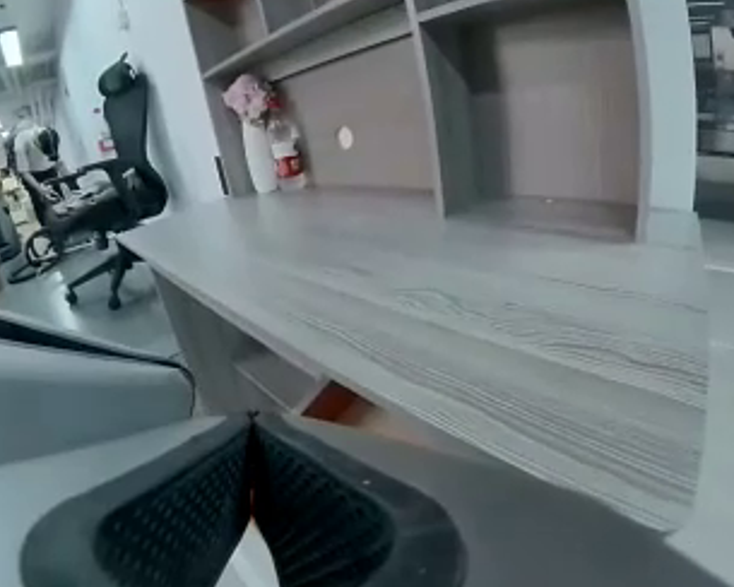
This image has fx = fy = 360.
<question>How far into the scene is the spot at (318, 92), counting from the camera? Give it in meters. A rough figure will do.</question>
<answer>approx. 0.72 meters</answer>
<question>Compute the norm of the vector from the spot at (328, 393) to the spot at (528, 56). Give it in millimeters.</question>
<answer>approx. 514 millimeters</answer>
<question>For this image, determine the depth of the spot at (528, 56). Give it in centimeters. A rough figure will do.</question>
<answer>approx. 46 centimeters</answer>
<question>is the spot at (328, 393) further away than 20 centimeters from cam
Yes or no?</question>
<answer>yes</answer>
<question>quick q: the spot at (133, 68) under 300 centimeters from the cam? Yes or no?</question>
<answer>yes</answer>
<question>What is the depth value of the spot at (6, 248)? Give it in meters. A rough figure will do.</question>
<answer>approx. 2.23 meters</answer>
